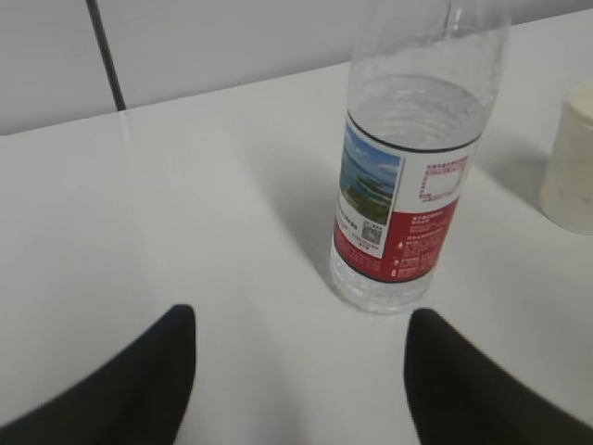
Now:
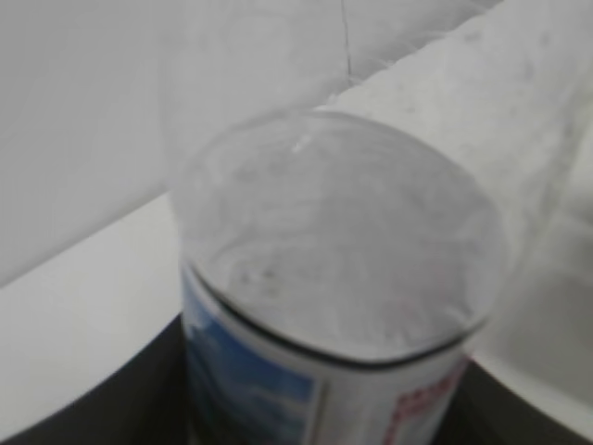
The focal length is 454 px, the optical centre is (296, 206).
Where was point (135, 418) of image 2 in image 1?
on the gripper
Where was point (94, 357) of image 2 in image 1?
[228, 167]
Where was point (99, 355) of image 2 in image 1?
[231, 167]
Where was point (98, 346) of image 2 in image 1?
[231, 162]
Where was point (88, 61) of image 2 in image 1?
out of view
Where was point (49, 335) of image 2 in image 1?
[199, 148]
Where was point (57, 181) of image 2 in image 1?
[215, 51]
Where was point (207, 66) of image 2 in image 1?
out of view
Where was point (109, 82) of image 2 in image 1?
out of view
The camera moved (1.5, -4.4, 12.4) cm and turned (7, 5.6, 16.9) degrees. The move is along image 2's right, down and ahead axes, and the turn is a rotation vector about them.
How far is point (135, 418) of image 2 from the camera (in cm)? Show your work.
In image 1: it moves with the camera, so can't triangulate
Estimated depth ≈ 7.0 cm
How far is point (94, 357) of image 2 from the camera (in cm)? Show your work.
In image 1: (228, 167)
Lens distortion: small
Without the rotation = (228, 167) rotated by (-7, -5.6, -16.9) degrees = (182, 250)
Parallax in y = 250 - 357 = -107 px
Pixels from centre = 250 - 206 = 44 px
Depth = (focal length * move down - pixels from centre * move ahead) / parallax = (454 * (-4.4) - 44 * 12.4) / (-107) = (-1997.6 - 545.6) / (-107) = -2543.2 / (-107) = 23.8 cm
